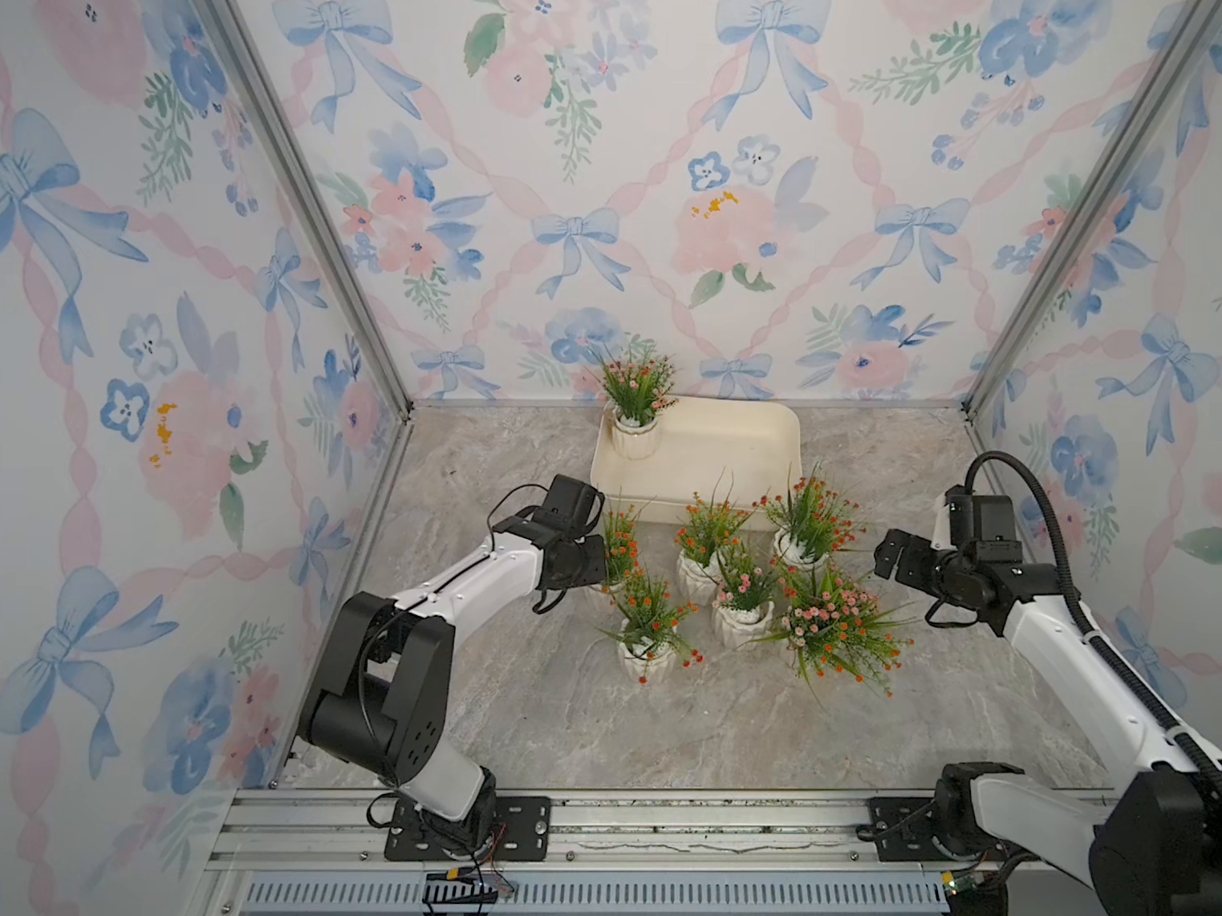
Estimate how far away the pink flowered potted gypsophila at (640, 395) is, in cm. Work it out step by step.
Opposite edges: (608, 400), (672, 390)
Real span ≈ 11.9 cm
Apparent span = √((672 − 608)² + (400 − 390)²) = 65 px
Focal length ≈ 600 px
Depth = focal length × real span / apparent span = 600 × 11.9 / 65 = 109.8 cm
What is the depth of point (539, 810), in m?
0.77
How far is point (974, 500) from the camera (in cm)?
66.9
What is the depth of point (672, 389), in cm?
107.1
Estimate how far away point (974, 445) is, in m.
1.19
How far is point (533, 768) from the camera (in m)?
0.81
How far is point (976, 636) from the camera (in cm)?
92.6
